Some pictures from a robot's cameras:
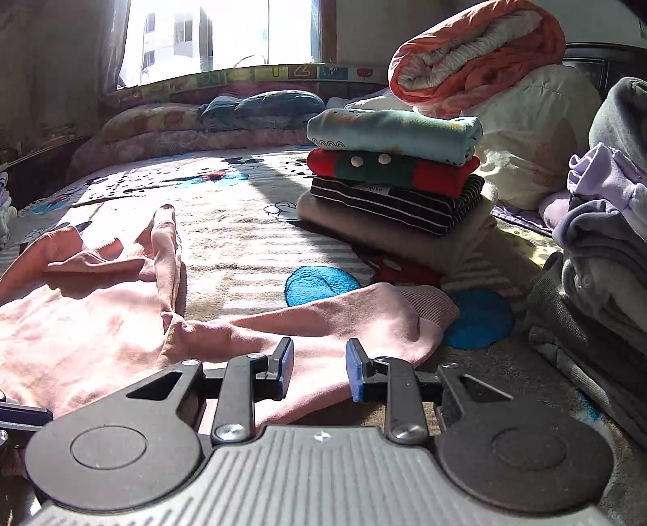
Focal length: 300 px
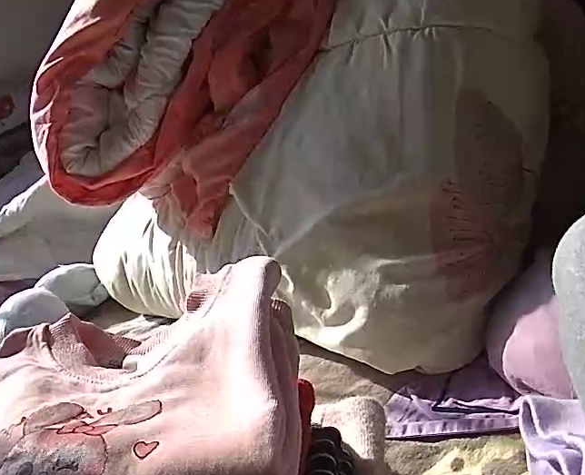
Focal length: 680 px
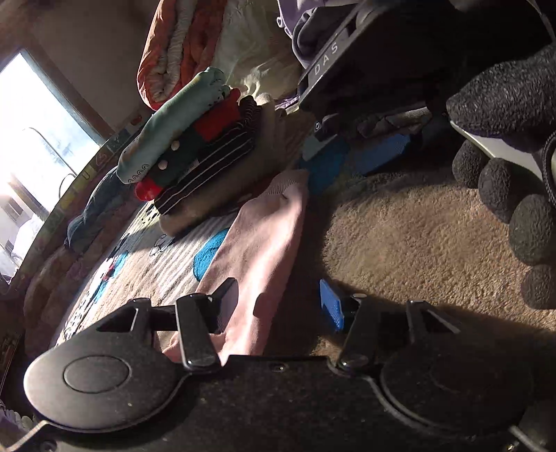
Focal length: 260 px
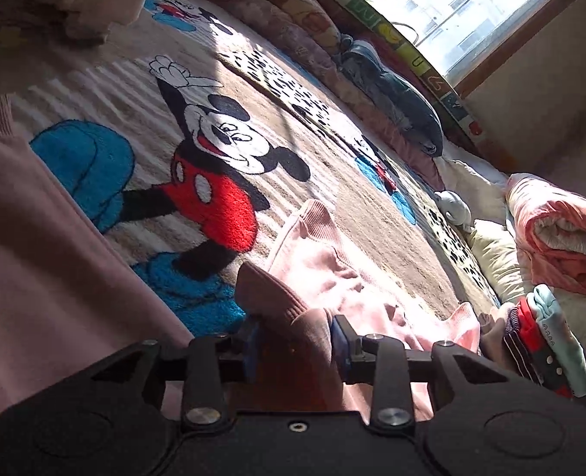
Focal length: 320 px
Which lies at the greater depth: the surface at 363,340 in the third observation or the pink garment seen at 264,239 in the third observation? pink garment seen at 264,239 in the third observation
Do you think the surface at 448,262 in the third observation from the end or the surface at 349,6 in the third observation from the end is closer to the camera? surface at 448,262 in the third observation from the end
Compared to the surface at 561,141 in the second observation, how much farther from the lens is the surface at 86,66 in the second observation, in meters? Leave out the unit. 0.110
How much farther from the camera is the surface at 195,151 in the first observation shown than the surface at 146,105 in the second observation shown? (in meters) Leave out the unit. 0.373
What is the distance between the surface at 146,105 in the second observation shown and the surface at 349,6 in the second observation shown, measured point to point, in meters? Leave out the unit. 0.257
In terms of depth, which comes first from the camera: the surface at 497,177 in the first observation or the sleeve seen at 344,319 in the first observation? sleeve seen at 344,319 in the first observation
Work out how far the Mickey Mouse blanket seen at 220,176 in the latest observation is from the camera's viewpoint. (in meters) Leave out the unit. 0.259
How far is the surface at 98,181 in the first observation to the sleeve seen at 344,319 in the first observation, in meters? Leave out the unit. 1.085
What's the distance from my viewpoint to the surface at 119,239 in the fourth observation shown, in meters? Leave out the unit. 0.157
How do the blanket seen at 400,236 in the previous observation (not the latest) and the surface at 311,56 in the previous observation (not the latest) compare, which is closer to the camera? blanket seen at 400,236 in the previous observation (not the latest)
